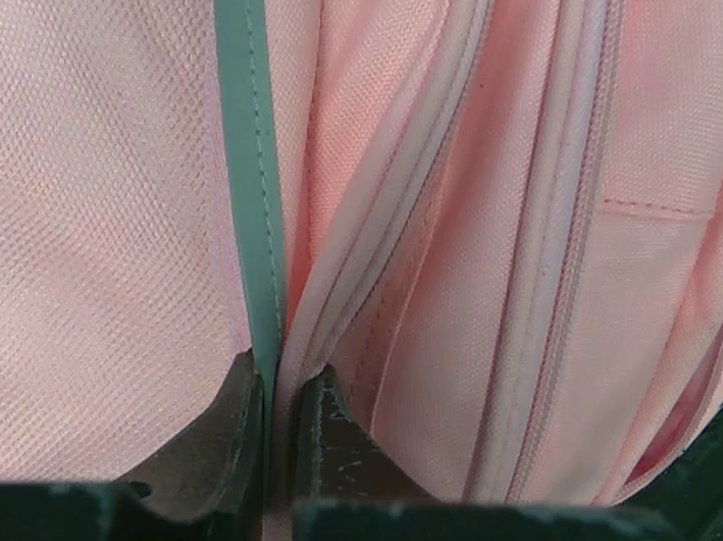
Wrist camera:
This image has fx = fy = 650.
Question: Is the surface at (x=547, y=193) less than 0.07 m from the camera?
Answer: no

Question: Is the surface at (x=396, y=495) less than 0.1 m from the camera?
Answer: yes

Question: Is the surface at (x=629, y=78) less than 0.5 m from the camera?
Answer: yes

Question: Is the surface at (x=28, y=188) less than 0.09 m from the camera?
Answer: no

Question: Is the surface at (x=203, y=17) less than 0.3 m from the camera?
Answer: yes

